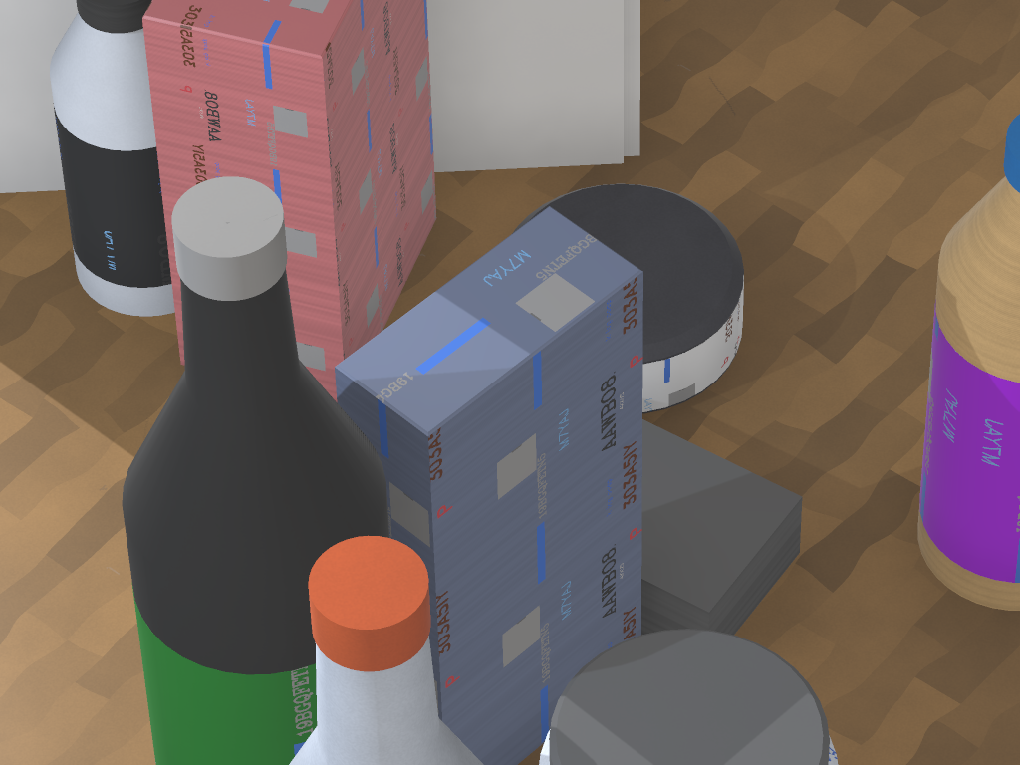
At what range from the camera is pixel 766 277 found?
1.578m

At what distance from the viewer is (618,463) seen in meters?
1.376

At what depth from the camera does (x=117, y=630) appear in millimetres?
1478

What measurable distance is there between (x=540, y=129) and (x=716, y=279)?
109 mm

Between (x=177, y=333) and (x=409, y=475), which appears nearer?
(x=409, y=475)

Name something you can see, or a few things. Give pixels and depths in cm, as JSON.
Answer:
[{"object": "box", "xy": [515, 471], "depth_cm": 133.0}]

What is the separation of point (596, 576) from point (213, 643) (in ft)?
0.587

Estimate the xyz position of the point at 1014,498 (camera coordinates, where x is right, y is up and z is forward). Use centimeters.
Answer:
(16.3, -3.7, 143.3)

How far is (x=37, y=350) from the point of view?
1561 millimetres

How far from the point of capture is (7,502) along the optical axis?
4.971ft

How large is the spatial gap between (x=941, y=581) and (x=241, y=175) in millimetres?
270

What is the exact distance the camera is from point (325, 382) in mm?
1535

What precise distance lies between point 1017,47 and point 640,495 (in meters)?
0.335

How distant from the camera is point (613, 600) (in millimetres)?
1424

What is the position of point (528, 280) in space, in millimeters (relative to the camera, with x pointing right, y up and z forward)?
(5, 30, 1319)

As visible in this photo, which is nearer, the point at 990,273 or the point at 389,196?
the point at 990,273

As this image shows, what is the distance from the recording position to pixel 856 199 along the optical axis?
63.08 inches

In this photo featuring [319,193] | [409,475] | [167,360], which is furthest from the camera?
[167,360]
